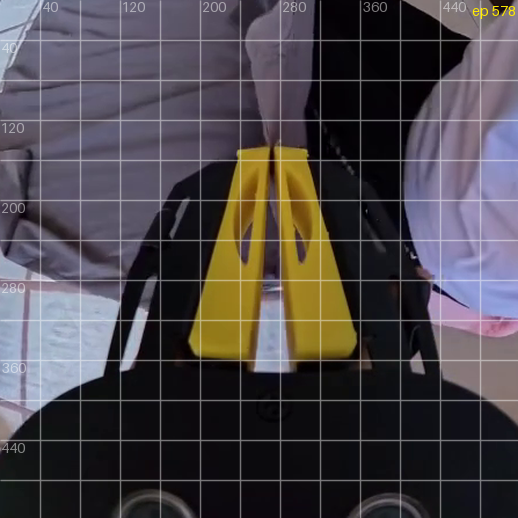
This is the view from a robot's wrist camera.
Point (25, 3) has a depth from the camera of 20.5 in.
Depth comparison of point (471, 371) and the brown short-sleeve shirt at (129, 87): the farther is point (471, 371).
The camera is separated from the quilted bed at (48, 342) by 16.0 in.
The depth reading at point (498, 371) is 35.4 in.
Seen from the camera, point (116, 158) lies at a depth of 16.4 in.
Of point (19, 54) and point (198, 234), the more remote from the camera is point (19, 54).
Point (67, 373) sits 15.7 in from the camera.
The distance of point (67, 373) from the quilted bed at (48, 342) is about 2.1 in.
